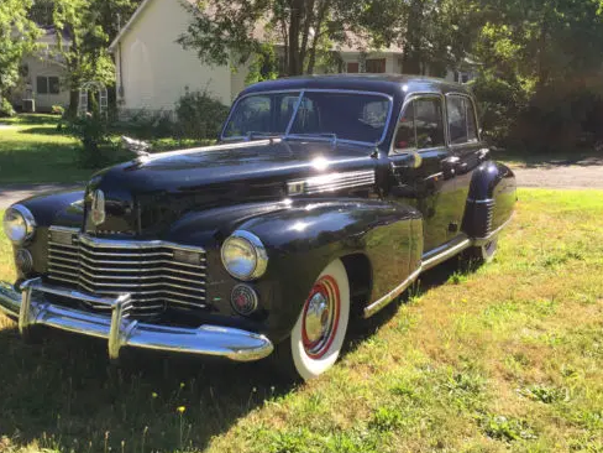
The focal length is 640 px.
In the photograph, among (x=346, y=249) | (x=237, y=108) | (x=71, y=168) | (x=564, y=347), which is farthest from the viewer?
(x=71, y=168)

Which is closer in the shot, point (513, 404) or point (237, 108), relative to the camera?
point (513, 404)

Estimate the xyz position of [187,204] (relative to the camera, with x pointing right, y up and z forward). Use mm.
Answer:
(-623, 118, 3477)

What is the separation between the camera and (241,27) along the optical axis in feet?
53.2

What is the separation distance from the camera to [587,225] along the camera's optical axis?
815 centimetres

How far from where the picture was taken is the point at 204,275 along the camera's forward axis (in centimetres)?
325

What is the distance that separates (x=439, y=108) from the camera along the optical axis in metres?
5.47

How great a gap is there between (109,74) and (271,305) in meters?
32.3

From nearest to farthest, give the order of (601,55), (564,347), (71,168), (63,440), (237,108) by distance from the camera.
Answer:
(63,440) → (564,347) → (237,108) → (71,168) → (601,55)

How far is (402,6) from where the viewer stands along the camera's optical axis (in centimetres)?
1692

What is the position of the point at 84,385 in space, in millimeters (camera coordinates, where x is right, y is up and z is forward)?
(-1240, -908, 3626)

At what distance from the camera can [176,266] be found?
3333 mm

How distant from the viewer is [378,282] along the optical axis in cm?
399

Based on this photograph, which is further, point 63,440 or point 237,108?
point 237,108

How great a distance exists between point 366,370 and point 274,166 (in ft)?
4.43

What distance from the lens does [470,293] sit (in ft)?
17.9

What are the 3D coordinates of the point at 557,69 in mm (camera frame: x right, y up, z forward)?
(7842, 4786, 19986)

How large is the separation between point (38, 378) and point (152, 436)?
1014 millimetres

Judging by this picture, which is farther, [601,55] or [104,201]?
[601,55]

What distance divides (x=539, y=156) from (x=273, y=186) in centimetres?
1769

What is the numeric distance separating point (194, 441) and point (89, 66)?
105 feet

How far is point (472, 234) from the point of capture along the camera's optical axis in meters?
5.77

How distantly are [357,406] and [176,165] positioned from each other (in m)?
1.72
